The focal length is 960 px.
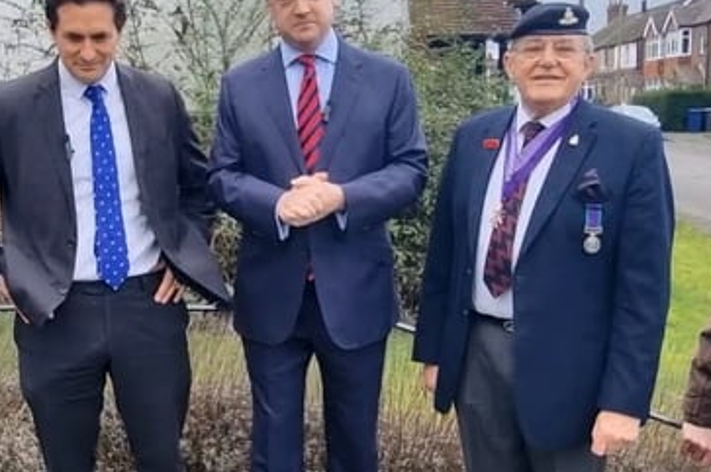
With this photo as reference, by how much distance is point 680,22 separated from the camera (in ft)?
229

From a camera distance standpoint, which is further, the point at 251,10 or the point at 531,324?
the point at 251,10

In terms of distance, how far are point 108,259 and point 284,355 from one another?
616 millimetres

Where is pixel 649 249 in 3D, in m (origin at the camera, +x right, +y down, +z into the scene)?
(0.78, 0.04, 2.69)

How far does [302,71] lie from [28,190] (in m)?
0.89

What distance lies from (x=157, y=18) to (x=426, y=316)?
229 inches

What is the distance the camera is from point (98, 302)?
2.72 m

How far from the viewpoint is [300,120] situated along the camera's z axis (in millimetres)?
2898

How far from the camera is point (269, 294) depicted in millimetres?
2868

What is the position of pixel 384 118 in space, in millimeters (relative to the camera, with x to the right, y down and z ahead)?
(83, -350, 2913)

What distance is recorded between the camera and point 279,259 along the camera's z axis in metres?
2.86

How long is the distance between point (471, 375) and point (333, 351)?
16.6 inches

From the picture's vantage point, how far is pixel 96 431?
2.89m

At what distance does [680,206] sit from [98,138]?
19.4 meters

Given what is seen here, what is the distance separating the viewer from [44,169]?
2.71 metres

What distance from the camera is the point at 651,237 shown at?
270 centimetres

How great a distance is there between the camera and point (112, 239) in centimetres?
274

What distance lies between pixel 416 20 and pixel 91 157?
22.3 ft

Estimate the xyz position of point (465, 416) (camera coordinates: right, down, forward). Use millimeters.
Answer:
(331, 555, 3025)

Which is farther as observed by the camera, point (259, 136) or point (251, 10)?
point (251, 10)

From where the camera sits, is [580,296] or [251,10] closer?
[580,296]
